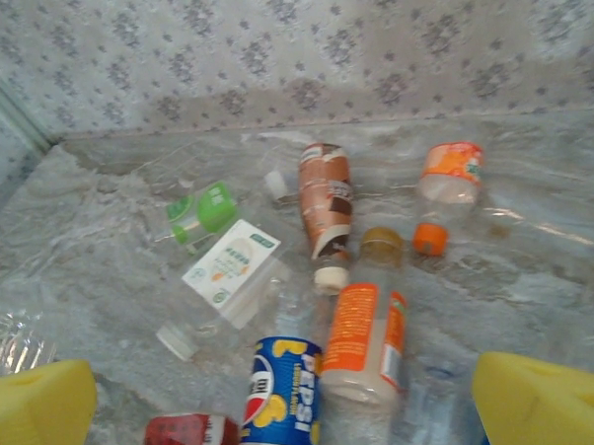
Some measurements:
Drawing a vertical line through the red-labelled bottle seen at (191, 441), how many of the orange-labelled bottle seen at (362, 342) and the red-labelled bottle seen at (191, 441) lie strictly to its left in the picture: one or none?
none
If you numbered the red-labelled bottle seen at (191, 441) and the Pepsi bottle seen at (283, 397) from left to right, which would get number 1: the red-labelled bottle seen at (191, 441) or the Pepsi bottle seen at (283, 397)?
the red-labelled bottle
